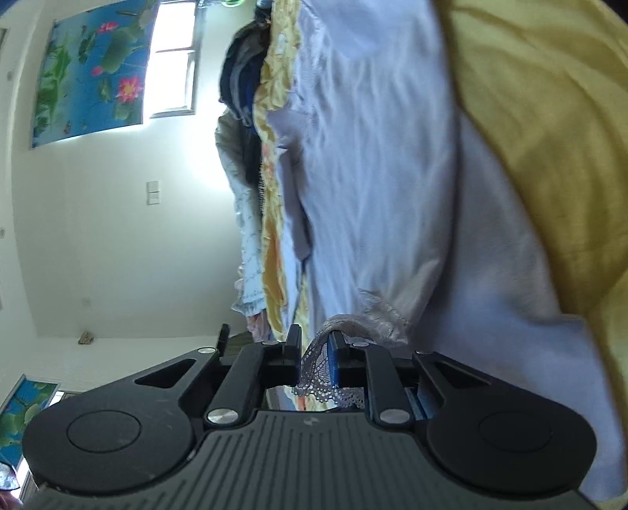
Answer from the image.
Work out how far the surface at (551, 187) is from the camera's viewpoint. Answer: 71 mm
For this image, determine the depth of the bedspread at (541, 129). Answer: 69 mm
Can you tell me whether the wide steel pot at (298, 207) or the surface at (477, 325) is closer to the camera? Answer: not in frame
